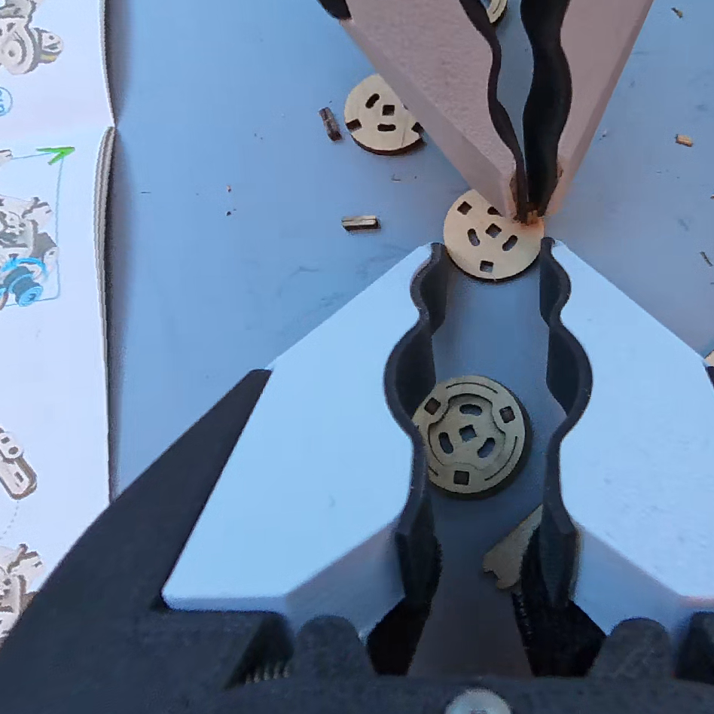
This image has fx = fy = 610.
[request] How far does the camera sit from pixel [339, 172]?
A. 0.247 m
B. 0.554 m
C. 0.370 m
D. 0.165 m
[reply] D.
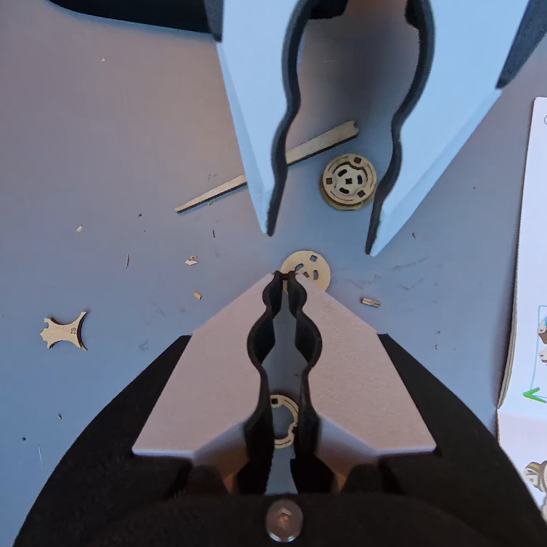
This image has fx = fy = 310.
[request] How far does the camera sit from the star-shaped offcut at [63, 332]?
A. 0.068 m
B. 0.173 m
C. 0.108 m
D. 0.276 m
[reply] B.
